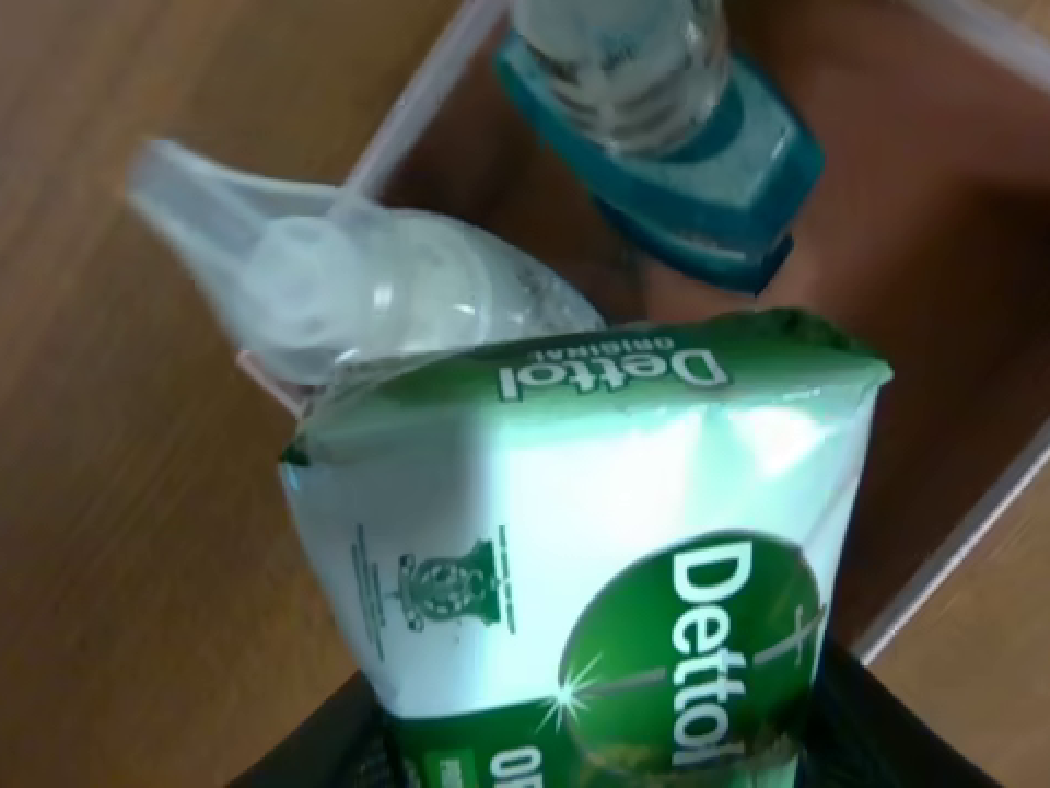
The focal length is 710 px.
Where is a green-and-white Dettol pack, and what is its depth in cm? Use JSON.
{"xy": [574, 493], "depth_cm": 5.7}
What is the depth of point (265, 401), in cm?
31.6
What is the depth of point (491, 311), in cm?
16.4
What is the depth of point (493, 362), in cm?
6.3
